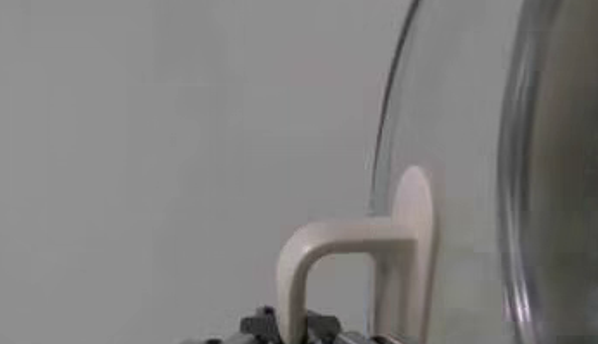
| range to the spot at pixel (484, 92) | 53.0 centimetres |
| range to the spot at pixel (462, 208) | 54.4 centimetres |
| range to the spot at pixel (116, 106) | 53.4 centimetres |
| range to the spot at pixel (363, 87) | 53.3 centimetres |
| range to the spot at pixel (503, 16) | 52.1 centimetres |
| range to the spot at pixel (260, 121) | 53.5 centimetres |
